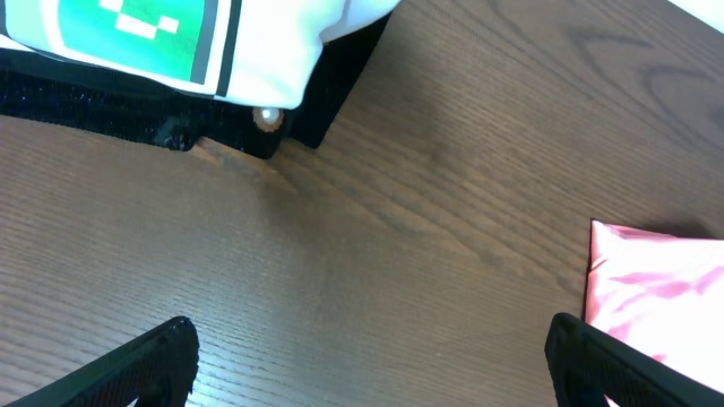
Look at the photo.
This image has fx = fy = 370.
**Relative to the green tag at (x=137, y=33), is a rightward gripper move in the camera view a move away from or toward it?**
away from

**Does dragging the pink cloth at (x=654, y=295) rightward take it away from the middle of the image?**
yes

